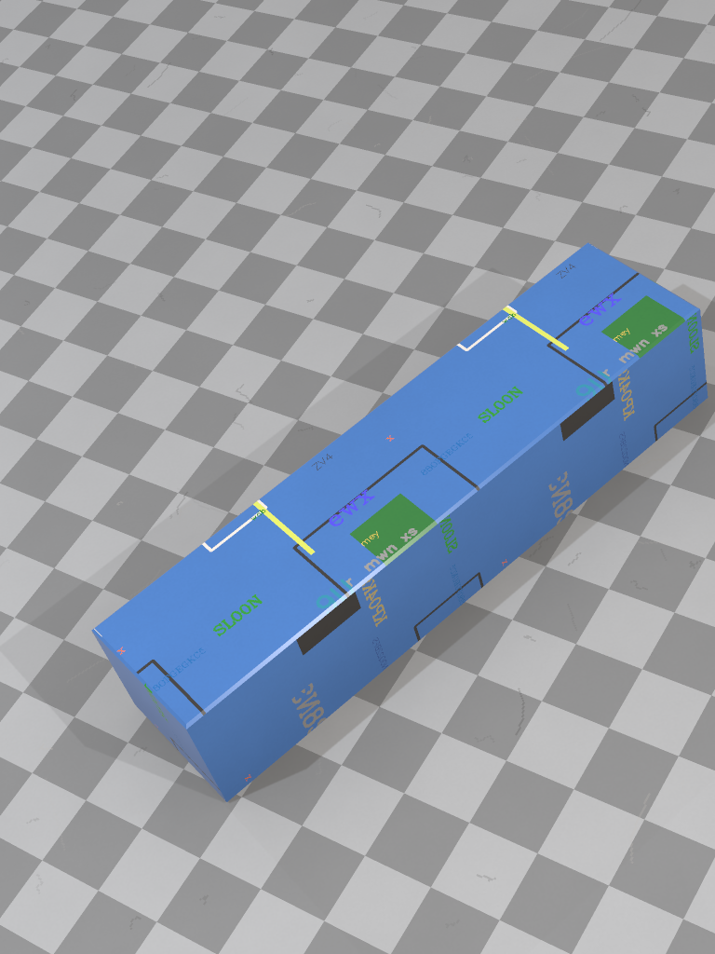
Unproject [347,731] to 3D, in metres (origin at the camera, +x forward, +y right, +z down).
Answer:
(0.462, -0.003, 0.069)

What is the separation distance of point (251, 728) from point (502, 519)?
0.295ft

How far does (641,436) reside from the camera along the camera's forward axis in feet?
1.625

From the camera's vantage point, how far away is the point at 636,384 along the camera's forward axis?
0.479 m

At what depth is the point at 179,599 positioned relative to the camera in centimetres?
45.3

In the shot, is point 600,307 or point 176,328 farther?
point 176,328

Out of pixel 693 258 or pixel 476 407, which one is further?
pixel 693 258

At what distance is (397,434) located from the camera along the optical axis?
47.3cm

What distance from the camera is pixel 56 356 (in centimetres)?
58.3

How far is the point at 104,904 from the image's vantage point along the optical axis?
17.51 inches

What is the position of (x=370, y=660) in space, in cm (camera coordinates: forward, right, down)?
(46.5, 0.3, 5.0)

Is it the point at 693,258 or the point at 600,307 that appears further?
the point at 693,258

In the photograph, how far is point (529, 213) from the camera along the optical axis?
57.7 cm

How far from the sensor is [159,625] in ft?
1.473

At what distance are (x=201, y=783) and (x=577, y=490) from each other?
0.440 feet

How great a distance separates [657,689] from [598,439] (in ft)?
0.244

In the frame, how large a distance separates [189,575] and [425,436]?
7.5 centimetres
